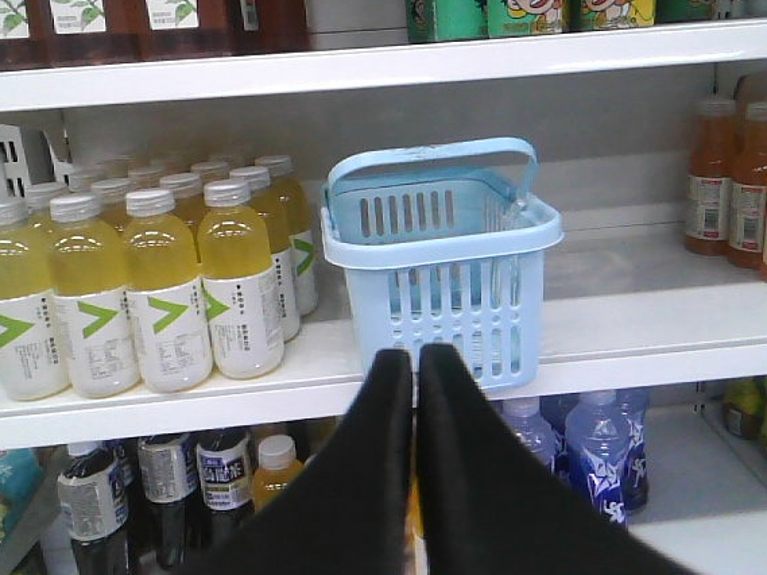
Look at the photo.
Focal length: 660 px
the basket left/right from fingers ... right 26 millimetres
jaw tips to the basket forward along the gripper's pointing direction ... 360 millimetres
